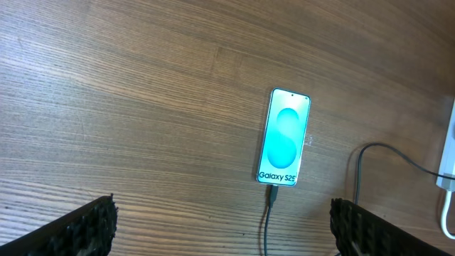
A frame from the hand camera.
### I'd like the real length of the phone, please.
0.145 metres.

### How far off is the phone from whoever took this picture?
0.357 metres.

